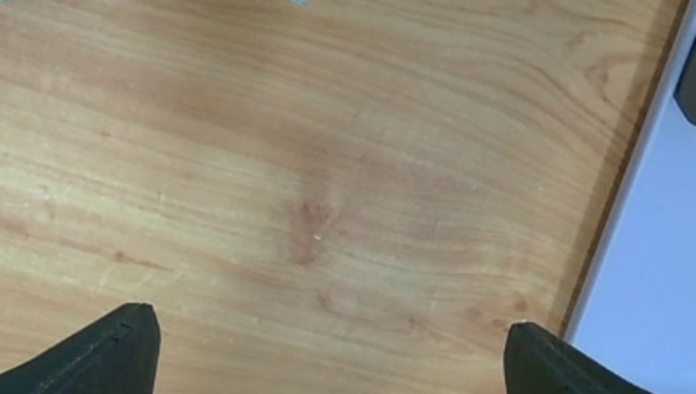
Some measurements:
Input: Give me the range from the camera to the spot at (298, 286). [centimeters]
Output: 28.0cm
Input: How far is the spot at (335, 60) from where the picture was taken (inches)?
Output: 9.9in
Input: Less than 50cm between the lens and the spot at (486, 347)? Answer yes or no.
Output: yes
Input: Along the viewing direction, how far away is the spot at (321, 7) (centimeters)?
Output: 24.5cm
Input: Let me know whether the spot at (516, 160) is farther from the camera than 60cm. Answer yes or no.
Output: no
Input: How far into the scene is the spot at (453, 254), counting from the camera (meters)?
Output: 0.285m
